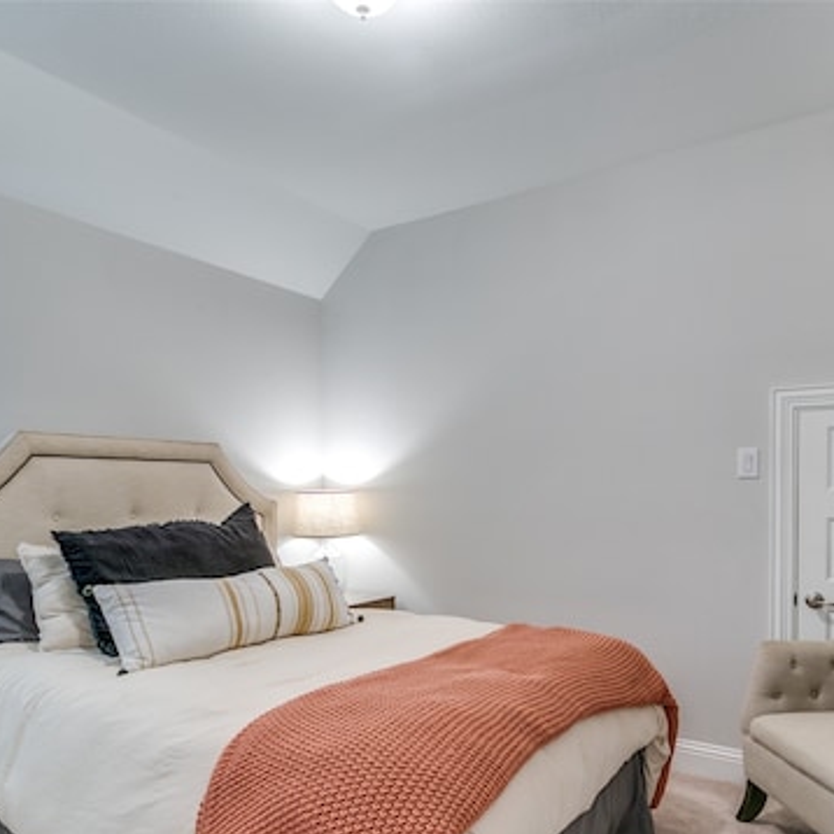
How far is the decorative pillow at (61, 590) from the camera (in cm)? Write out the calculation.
Edges: (44, 545), (69, 650)
True size ≈ 35.8 cm
Size in the image = sqrt((69 - 44)^2 + (650 - 545)^2) = 108 px
Focal length ≈ 720 px
Distance from the camera = focal length * true size / size in the image = 720 * 35.8 / 108 = 238.7 cm
